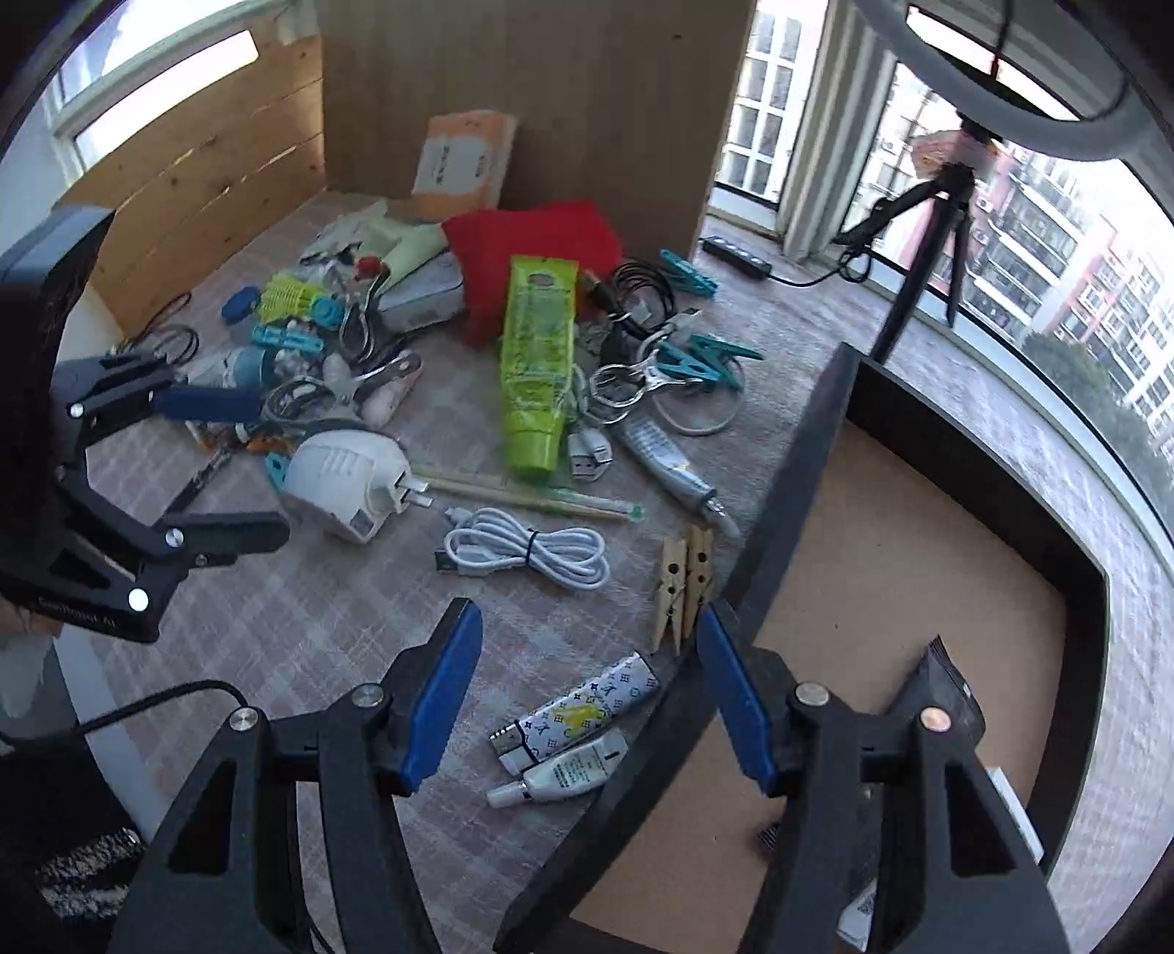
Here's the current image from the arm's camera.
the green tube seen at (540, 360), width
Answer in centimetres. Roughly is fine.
roughly 4 centimetres

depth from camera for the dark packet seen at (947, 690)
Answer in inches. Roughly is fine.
roughly 7 inches

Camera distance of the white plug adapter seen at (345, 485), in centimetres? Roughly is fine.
roughly 20 centimetres

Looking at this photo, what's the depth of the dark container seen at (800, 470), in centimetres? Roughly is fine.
roughly 19 centimetres

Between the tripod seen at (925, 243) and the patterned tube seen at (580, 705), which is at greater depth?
the tripod

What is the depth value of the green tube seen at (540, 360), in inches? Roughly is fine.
roughly 10 inches

